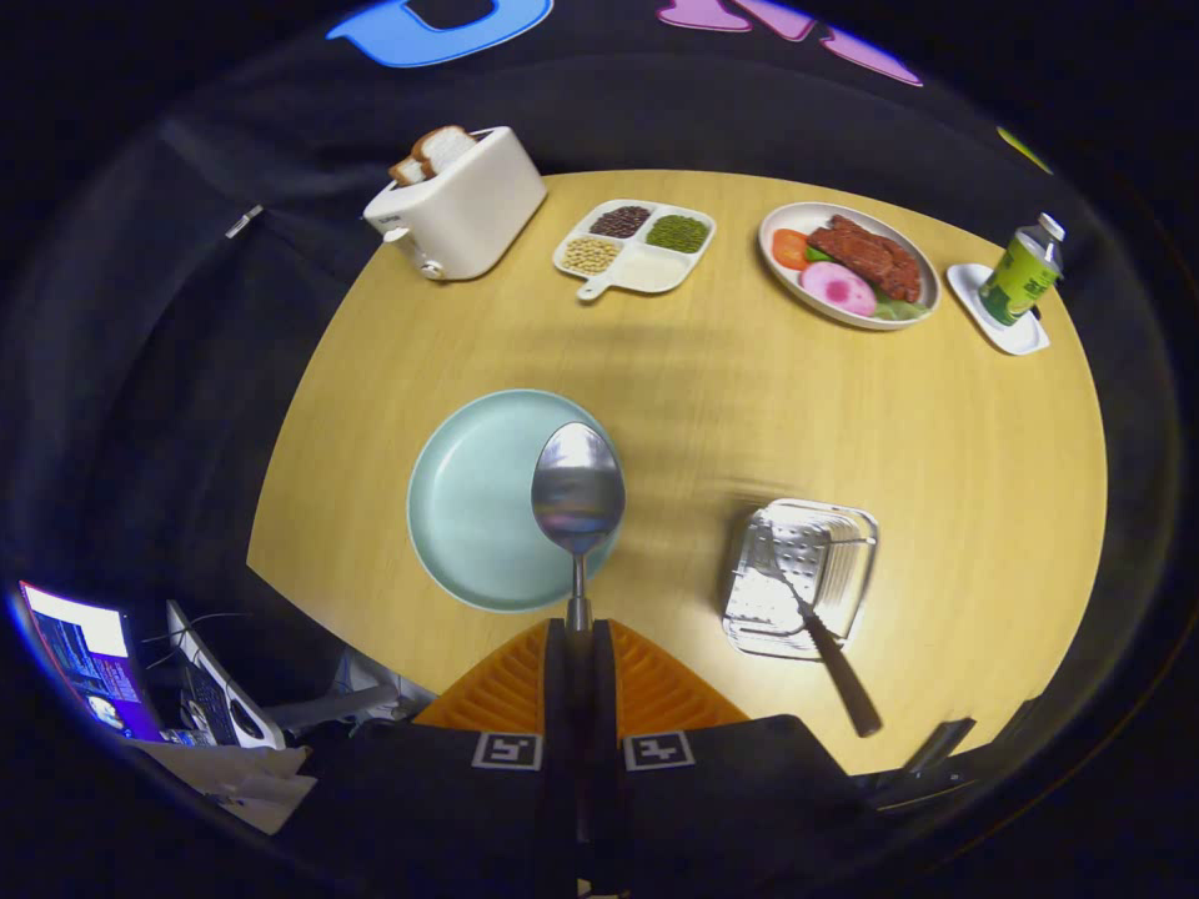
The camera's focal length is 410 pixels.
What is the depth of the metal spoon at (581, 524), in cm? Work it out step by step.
Physical size ~ 3.0 cm
Opposite edges: (546, 535), (622, 513)
Size in pixels = sqrt((622 - 546)**2 + (535 - 513)**2) = 79 px
Depth = focal length * physical size / size in pixels = 410 * 3.0 / 79 = 15.6 cm
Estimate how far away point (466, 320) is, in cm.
44.1
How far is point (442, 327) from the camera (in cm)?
44.8
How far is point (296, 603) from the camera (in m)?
0.407
